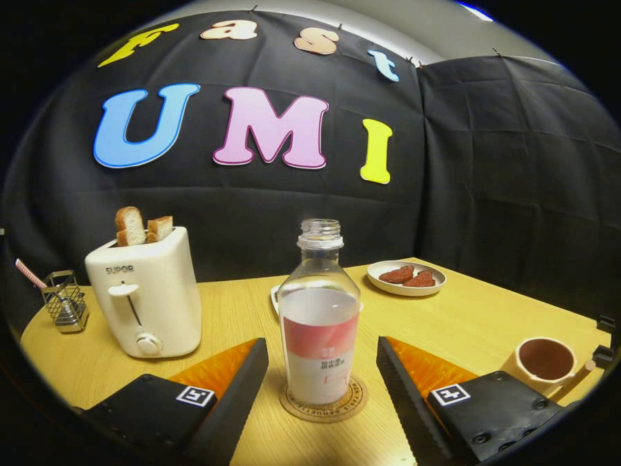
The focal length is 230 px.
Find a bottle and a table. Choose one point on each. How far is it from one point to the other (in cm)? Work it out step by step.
Bottle: pixel (319, 316), depth ≈ 13.8 cm
Table: pixel (474, 323), depth ≈ 34.3 cm
Difference across the image ≈ 30.4 cm
Depth difference = 34.3 - 13.8 = 20.5 cm
Straight-line distance = √(difference across the image² + depth difference²) = √(30.4² + 20.5²) = 36.7 cm
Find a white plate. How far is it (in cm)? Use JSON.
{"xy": [407, 285], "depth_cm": 48.3}
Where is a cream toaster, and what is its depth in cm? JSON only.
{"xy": [147, 299], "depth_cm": 17.0}
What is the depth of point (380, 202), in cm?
84.3
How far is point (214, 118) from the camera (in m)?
0.439
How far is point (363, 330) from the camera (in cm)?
32.8
